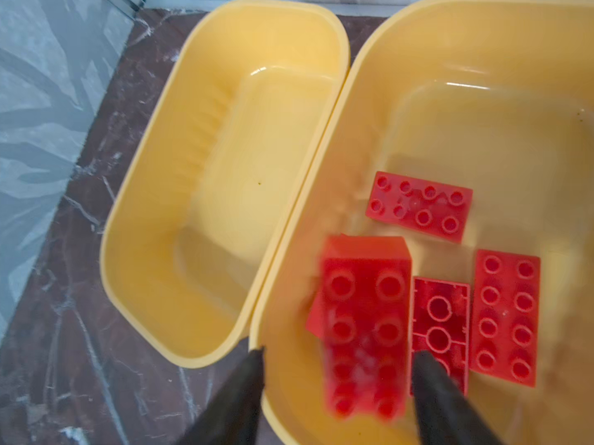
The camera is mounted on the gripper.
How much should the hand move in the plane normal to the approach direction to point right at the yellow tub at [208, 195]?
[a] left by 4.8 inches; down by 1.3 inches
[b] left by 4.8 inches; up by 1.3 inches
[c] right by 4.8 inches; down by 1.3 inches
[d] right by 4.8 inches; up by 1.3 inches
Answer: a
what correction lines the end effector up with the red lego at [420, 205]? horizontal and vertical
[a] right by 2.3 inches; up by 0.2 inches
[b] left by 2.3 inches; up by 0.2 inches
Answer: a
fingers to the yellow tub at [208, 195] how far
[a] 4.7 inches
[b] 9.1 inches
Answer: b
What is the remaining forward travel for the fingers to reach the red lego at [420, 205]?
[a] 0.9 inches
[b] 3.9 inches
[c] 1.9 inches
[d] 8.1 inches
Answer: b
